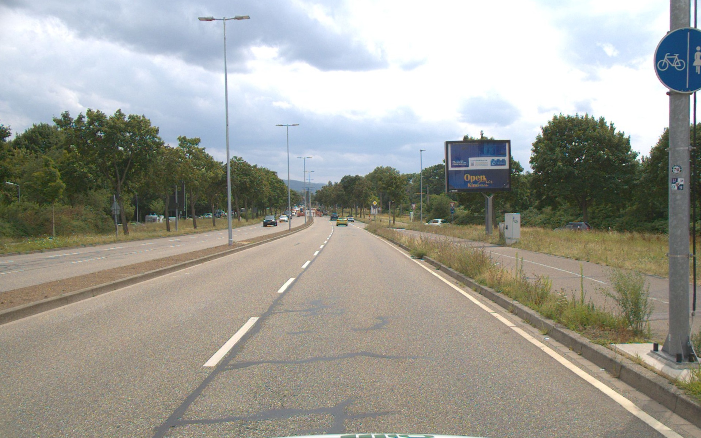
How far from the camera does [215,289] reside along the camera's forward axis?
39.8 feet

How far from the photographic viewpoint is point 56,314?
29.5ft

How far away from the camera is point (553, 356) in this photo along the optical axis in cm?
654

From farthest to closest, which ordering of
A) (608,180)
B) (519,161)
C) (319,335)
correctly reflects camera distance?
(519,161)
(608,180)
(319,335)

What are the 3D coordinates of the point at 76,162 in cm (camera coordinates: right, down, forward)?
(-2126, -379, 4473)

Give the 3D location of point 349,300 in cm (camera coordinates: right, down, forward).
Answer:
(-11, 147, 1065)

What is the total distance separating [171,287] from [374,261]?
8787mm

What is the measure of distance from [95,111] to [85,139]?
2745 millimetres

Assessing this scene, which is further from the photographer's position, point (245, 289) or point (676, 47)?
point (245, 289)

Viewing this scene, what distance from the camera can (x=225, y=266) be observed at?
57.1 feet

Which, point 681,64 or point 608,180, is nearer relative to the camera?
point 681,64

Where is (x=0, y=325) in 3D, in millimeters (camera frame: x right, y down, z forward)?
(-4871, 1429, 8073)

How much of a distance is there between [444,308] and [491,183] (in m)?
25.1

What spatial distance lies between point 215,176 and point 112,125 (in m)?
29.9

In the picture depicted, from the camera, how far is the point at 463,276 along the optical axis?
1440cm

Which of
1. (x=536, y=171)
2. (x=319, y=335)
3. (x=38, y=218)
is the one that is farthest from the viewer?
(x=536, y=171)

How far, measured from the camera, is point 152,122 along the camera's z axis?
168 ft

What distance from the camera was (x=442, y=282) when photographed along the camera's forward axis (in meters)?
13.7

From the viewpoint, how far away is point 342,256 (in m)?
21.9

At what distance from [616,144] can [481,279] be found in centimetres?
5272

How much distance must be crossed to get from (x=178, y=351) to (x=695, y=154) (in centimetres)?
6051

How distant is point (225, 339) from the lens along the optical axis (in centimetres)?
719

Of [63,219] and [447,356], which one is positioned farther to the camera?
[63,219]
